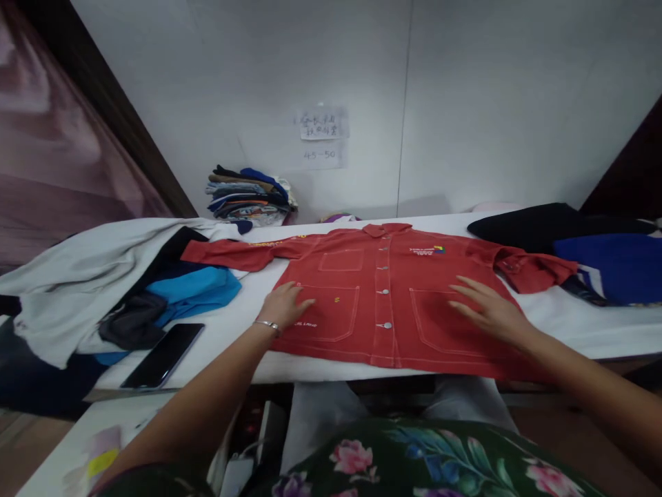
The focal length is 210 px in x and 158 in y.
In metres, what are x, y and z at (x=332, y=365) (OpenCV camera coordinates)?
(0.004, 0.284, 0.390)

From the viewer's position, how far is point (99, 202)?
1245 millimetres

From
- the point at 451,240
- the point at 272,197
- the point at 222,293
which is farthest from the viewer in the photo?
the point at 272,197

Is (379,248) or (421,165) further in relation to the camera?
(421,165)

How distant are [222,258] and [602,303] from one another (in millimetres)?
968

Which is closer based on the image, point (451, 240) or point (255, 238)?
point (451, 240)

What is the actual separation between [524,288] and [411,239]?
0.377 meters

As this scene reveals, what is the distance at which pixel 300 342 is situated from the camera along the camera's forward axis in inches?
17.37

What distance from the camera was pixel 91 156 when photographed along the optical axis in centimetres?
124.8

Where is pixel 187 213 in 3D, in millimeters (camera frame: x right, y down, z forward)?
(-1372, -446, 2119)

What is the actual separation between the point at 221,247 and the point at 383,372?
0.628 m

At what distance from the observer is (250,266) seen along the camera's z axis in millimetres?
706

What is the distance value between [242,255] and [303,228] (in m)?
0.373

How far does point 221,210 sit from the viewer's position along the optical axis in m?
1.313

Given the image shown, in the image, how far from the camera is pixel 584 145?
4.566 ft

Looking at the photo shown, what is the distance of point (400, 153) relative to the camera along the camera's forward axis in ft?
4.693

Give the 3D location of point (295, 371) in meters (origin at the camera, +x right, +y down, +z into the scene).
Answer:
(-0.064, 0.298, 0.393)

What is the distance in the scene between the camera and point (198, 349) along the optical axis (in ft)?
1.550

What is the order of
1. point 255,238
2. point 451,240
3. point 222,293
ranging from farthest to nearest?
point 255,238
point 451,240
point 222,293

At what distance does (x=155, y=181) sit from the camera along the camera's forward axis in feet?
5.953

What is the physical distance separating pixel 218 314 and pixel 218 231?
0.383 meters

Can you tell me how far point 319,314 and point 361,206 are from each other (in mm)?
1348

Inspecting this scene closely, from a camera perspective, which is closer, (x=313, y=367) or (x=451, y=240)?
(x=313, y=367)
